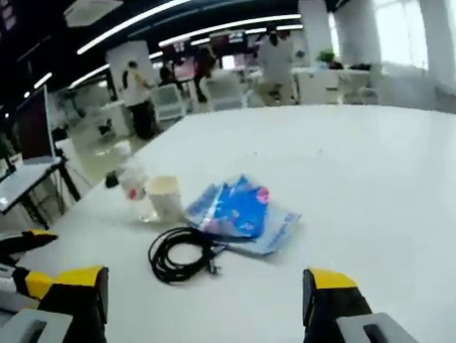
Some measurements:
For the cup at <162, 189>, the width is 2 in.
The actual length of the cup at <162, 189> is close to 4 in.
